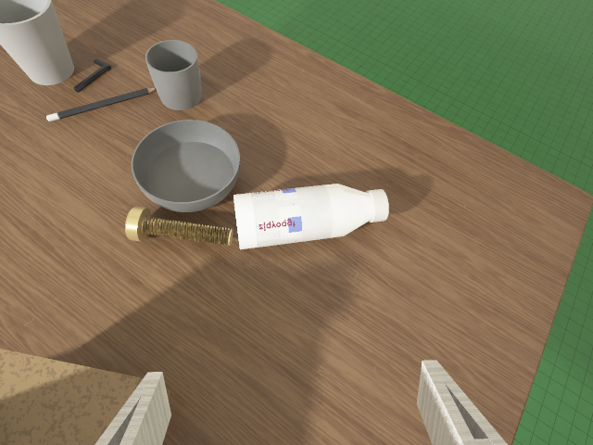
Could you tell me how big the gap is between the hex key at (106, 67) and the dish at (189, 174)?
131 millimeters

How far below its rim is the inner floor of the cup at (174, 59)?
49 millimeters

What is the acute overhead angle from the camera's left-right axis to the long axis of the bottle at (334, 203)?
10°

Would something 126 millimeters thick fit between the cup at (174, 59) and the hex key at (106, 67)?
no

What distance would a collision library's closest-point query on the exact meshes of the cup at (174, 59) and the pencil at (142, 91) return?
5 millimeters

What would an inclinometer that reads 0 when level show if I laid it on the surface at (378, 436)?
0°

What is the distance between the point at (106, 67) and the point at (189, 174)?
190 millimeters

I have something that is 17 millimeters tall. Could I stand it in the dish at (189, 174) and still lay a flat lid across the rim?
yes

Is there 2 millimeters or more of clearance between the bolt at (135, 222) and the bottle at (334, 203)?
yes

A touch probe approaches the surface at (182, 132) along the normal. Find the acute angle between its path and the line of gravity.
77°

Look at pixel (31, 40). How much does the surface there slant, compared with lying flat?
82°

